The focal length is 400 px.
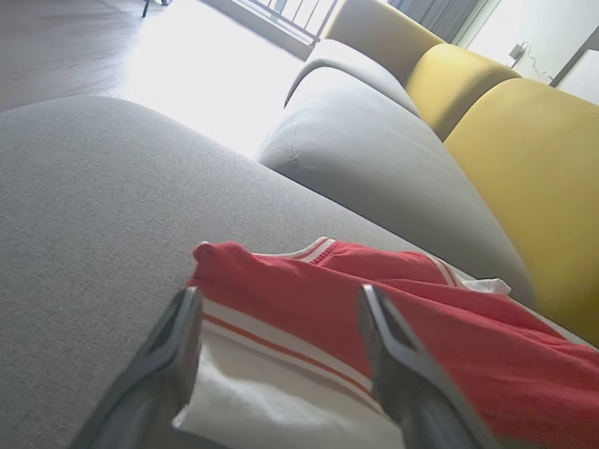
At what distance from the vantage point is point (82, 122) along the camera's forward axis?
1.195 feet

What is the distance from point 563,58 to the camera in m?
1.81

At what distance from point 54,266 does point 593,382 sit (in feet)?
1.13

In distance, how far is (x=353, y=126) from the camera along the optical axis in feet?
3.00

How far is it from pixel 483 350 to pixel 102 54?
5.611ft

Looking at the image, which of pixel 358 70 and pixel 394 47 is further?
pixel 394 47

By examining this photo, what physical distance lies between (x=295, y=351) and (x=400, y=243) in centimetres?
28.6

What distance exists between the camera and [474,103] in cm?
171.9

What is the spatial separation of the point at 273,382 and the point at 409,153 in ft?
2.73

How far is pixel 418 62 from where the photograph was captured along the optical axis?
2696 mm

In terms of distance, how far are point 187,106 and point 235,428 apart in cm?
153.8

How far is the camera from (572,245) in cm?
79.9

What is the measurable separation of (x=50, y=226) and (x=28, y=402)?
11.6 cm

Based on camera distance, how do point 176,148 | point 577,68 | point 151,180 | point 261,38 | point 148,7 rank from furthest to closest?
1. point 261,38
2. point 148,7
3. point 577,68
4. point 176,148
5. point 151,180

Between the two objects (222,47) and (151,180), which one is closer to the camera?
(151,180)

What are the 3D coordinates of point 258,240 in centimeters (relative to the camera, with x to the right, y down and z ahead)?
(-3.3, 1.4, 32.2)

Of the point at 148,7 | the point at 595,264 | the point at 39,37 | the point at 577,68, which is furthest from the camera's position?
the point at 148,7

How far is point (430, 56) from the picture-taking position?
252.1cm

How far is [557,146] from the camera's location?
1.02 metres

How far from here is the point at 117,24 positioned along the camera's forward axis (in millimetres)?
1912

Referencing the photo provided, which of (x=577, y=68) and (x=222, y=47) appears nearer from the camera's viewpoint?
(x=577, y=68)

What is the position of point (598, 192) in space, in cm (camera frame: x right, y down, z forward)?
(60.3, -6.4, 82.3)

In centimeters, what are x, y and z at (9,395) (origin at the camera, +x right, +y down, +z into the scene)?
(-12.4, 7.3, 15.3)
